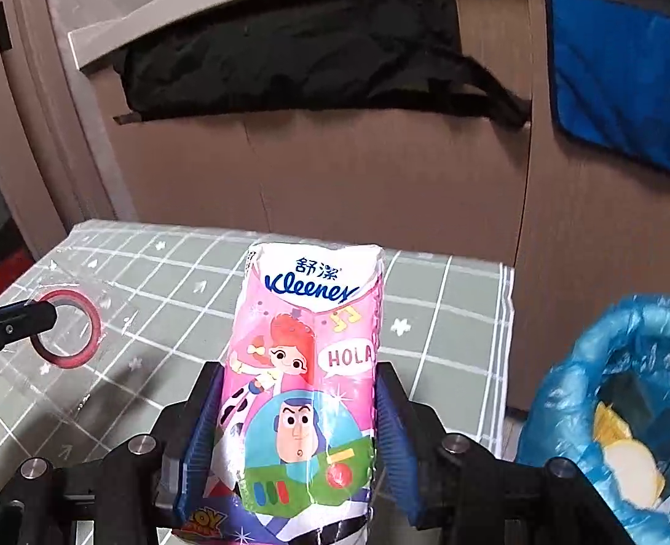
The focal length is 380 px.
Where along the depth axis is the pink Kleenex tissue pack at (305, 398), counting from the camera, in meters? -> 0.100
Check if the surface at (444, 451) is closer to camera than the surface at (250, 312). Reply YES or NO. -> YES
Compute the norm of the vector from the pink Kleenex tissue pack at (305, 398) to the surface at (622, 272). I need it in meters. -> 0.487
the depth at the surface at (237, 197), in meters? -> 0.698
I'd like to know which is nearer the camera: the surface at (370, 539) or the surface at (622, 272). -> surface at (370, 539)
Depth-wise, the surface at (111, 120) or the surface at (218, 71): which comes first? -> surface at (218, 71)
